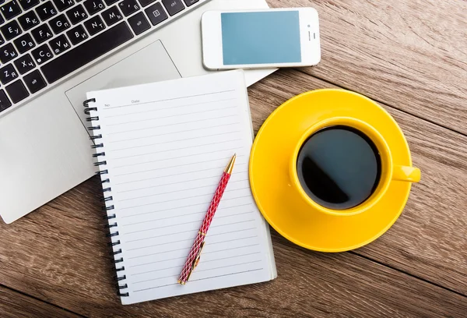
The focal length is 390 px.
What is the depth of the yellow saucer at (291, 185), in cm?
52.4
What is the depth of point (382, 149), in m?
0.45
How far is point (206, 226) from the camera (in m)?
0.53
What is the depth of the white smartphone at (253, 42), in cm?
54.8
